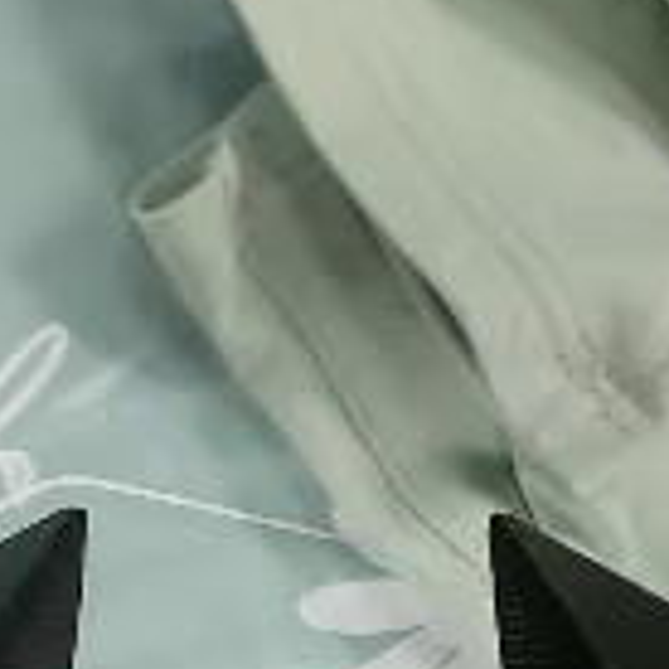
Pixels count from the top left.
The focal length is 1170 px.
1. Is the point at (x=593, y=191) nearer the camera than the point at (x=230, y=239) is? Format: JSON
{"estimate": false}
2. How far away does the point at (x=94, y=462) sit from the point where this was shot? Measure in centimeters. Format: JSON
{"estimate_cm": 22}
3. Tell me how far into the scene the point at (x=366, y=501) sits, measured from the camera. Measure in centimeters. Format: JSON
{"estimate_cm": 24}
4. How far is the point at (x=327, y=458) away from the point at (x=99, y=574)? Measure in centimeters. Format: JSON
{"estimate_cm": 5}
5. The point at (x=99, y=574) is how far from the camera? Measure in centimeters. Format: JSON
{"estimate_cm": 22}
